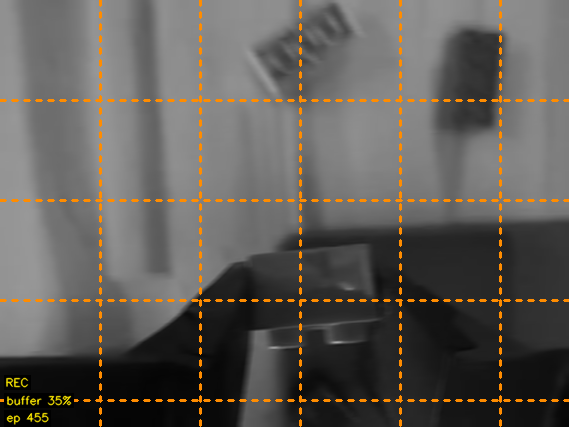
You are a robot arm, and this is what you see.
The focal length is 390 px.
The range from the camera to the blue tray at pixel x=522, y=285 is 27 cm.
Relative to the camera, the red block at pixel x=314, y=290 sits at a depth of 9 cm.
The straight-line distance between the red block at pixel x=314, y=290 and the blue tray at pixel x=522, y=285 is 24 cm.
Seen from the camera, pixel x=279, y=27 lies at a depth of 25 cm.
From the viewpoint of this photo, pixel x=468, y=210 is 27 cm away.
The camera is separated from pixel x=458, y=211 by 27 cm.
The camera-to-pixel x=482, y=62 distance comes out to 24 cm.
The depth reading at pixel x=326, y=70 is 26 cm.
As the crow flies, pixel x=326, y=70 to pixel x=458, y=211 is 13 cm.
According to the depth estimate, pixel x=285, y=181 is 26 cm from the camera.
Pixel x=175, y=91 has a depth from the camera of 25 cm.
